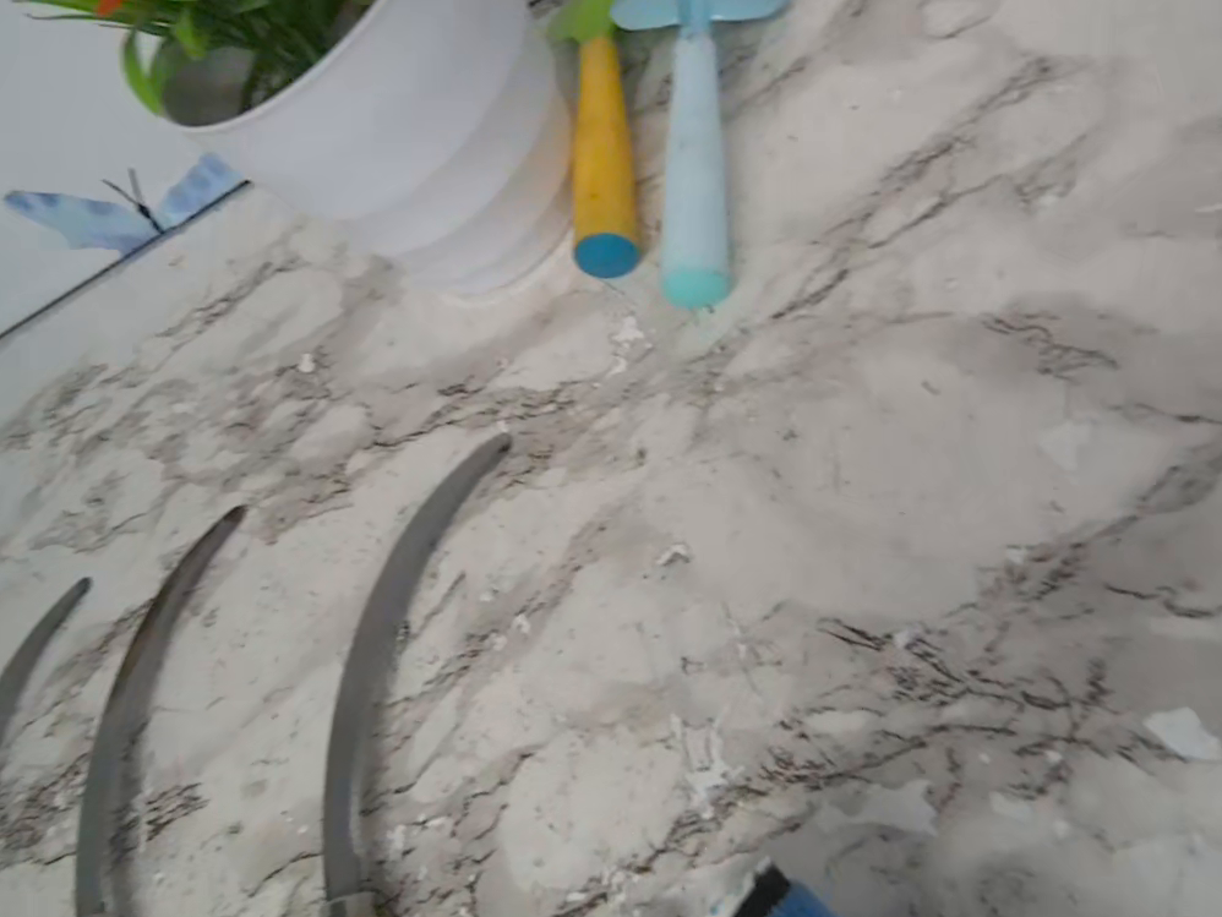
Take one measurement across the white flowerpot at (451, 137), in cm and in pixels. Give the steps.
True size ≈ 11.0 cm
Edge pixels: (349, 33), (555, 244)
Size in pixels = √((555 − 349)² + (244 − 33)²) = 295 px
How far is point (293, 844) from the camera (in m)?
0.30
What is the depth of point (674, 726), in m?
0.25
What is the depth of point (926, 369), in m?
0.26
